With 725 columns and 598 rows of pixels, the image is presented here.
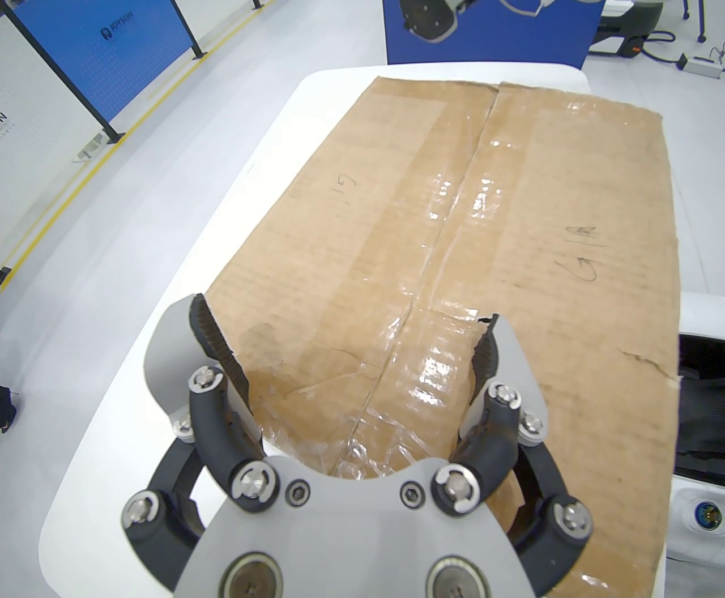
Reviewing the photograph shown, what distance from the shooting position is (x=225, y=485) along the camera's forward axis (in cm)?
6.0

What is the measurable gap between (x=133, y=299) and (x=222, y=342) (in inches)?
63.67

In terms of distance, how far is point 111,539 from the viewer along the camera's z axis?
251mm

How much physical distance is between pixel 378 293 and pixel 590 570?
13.4 cm

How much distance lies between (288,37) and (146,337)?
3537mm

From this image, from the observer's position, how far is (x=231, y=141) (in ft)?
6.03

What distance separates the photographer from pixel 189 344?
0.278 ft

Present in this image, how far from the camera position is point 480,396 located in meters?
0.09

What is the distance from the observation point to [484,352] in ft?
0.34

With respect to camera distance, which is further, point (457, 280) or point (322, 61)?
point (322, 61)

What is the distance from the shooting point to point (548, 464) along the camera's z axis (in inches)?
2.84

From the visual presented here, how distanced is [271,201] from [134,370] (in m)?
0.31

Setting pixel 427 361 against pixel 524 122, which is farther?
pixel 524 122

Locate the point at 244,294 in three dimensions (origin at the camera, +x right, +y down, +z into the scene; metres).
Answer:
(-0.063, -0.006, 0.159)

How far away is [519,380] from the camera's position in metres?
0.09

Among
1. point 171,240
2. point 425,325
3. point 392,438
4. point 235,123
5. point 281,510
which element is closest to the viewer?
point 281,510

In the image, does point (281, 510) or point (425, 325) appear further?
point (425, 325)

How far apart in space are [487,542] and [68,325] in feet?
6.51

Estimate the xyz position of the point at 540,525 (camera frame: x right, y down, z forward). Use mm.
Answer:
(45, 53, 60)

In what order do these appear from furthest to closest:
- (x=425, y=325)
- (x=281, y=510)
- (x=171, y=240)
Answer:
(x=171, y=240), (x=425, y=325), (x=281, y=510)

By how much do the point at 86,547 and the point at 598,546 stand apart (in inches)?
17.40

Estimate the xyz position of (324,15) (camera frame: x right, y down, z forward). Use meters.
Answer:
(-0.291, -3.097, 2.685)

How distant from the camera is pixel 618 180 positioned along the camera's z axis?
149 millimetres
